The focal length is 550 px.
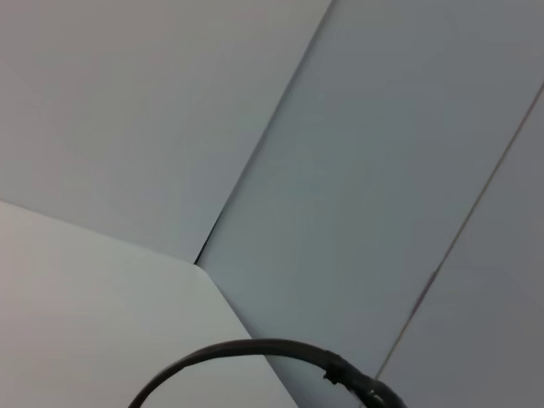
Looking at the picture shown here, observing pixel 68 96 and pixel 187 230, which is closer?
pixel 68 96

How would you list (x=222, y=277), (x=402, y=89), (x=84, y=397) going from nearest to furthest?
1. (x=84, y=397)
2. (x=402, y=89)
3. (x=222, y=277)

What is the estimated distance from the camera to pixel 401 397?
52.6 centimetres

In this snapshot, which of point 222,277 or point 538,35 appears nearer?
point 538,35

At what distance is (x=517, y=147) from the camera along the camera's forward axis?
20.14 inches

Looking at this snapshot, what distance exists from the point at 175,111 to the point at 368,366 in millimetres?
423

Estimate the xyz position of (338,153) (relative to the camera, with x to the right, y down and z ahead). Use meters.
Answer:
(0.084, -0.064, 0.698)

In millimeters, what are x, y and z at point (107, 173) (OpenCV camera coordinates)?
(-223, -42, 761)

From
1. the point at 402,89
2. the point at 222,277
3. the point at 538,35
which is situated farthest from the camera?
the point at 222,277

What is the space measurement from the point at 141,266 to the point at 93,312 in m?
0.187

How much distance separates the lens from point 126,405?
17.73 inches

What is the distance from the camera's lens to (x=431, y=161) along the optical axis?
22.92 inches

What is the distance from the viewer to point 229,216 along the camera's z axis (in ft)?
2.784

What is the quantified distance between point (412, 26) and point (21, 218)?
1.743 feet

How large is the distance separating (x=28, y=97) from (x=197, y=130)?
0.718 ft

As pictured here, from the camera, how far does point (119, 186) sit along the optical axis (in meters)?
0.774

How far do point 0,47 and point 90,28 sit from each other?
10.4 cm

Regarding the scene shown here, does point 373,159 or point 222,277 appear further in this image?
point 222,277

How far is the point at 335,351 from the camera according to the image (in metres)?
0.606

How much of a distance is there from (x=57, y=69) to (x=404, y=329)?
19.92 inches

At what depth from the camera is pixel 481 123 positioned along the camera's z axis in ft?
1.799

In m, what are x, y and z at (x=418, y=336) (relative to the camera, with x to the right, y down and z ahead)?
(0.140, 0.127, 0.532)

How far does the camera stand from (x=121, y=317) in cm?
58.5
